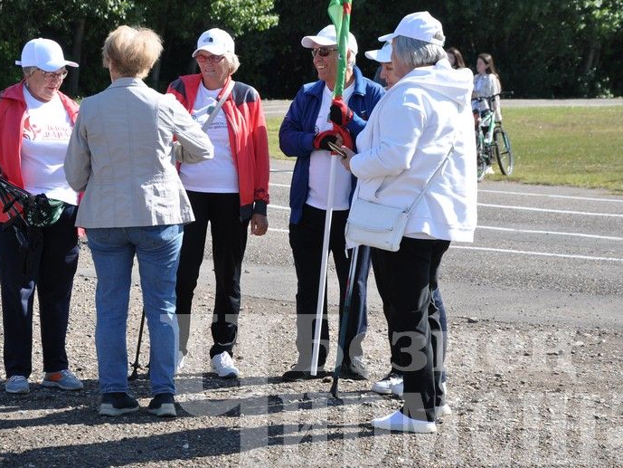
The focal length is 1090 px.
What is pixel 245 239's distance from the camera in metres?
6.56

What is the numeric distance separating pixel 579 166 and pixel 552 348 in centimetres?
1278

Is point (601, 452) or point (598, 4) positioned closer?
point (601, 452)

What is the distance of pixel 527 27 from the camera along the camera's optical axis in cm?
4652

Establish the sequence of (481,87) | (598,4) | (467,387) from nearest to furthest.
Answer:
(467,387) → (481,87) → (598,4)

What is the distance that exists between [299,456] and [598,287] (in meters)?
4.83

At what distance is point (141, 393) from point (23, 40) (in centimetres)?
3172

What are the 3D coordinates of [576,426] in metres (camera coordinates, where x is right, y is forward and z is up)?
(1.35, 5.56, -0.98)

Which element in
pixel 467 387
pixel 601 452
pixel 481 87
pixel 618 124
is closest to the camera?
pixel 601 452

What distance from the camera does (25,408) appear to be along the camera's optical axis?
5.74 metres

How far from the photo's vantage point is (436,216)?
5244 mm

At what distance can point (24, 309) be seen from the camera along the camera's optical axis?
19.7ft

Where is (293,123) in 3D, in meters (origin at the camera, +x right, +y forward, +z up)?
(-0.11, 6.48, 0.65)

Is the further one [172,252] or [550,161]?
[550,161]

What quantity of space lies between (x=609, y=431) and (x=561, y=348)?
1701 mm

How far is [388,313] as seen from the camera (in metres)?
5.75

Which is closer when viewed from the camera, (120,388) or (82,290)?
(120,388)

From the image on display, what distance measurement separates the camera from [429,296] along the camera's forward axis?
219 inches

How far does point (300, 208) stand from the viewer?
6.40m

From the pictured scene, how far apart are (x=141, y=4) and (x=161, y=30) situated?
1995mm

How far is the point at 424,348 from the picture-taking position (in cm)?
542

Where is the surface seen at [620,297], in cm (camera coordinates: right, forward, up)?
(250, 885, -51)

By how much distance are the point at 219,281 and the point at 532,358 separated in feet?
6.72
